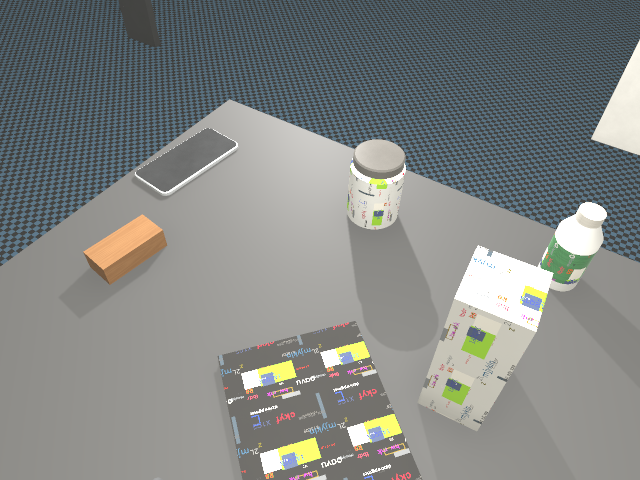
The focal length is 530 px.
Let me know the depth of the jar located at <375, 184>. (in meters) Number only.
0.671
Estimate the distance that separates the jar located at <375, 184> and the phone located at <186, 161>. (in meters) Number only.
0.320
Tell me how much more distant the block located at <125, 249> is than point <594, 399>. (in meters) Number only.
0.092
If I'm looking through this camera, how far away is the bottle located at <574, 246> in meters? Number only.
0.616
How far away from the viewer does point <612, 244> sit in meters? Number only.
1.740
